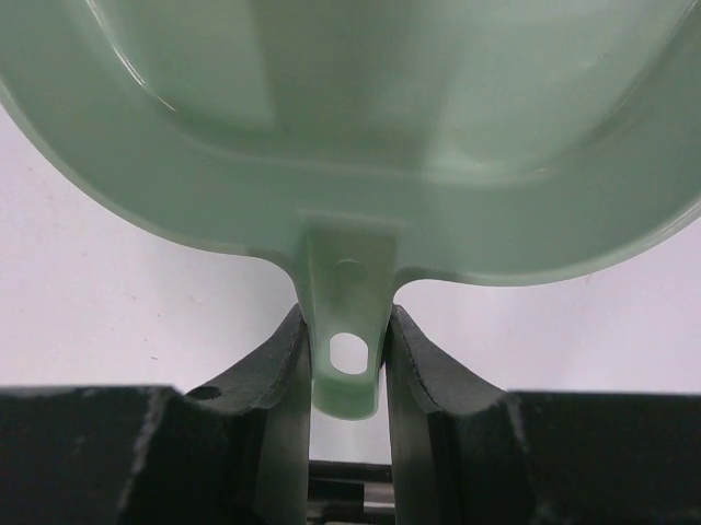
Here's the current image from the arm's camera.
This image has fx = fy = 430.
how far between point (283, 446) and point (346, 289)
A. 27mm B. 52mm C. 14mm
B
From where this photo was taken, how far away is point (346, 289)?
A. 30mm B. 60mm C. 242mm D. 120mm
D
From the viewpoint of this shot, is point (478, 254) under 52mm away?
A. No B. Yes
A
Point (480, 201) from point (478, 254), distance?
14mm
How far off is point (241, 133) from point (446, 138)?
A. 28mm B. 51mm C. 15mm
B
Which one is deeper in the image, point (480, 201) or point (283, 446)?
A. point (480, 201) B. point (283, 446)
A
